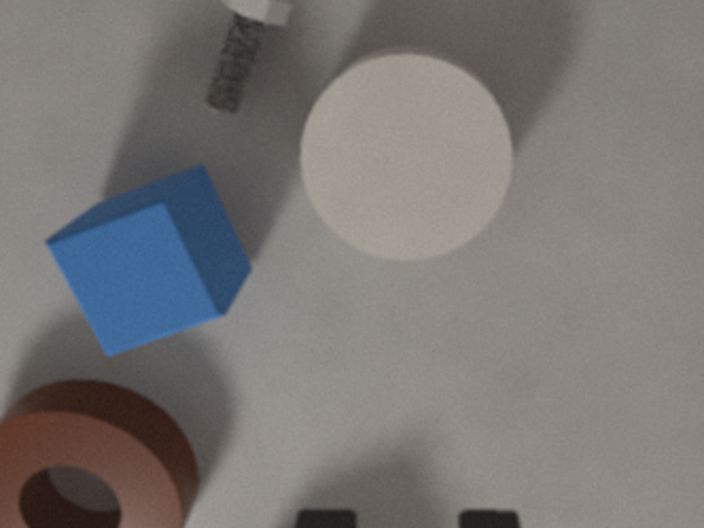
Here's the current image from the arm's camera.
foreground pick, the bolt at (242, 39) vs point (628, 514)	bolt at (242, 39)
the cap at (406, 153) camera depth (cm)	20
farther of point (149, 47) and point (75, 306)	point (75, 306)
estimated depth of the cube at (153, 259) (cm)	20
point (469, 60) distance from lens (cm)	20
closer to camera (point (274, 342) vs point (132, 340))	point (132, 340)
